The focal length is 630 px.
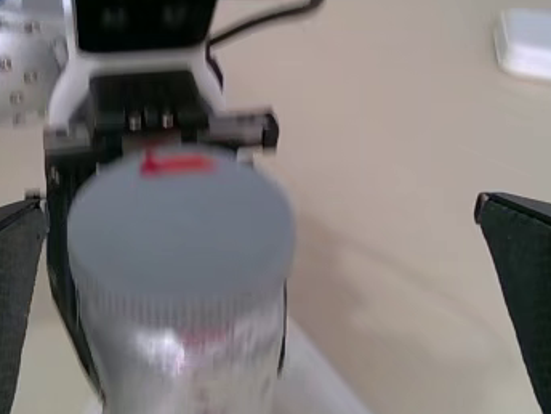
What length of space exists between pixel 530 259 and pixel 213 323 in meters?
0.055

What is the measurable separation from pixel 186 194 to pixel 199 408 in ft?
0.146

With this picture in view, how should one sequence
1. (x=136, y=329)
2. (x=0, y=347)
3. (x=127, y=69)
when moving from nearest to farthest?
(x=0, y=347) → (x=136, y=329) → (x=127, y=69)

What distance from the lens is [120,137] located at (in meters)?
0.199

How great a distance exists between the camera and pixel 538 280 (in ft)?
0.297

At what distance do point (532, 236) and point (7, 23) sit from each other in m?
0.226

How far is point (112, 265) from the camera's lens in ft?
0.388

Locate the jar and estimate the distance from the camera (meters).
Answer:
(186, 405), 0.130 meters

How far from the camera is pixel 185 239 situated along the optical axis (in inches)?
4.93

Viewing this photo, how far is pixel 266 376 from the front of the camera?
14.1 cm

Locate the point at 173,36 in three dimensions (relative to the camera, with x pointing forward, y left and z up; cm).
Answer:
(20.3, 3.3, 5.6)

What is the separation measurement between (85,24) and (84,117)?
0.038m

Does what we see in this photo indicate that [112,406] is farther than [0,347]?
Yes

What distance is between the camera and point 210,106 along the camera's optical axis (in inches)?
8.86

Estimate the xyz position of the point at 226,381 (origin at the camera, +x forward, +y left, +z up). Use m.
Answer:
(0.129, 0.010, -0.035)

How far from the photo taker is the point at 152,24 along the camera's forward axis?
195 mm

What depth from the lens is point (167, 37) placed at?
7.96 inches

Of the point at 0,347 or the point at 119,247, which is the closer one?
the point at 0,347
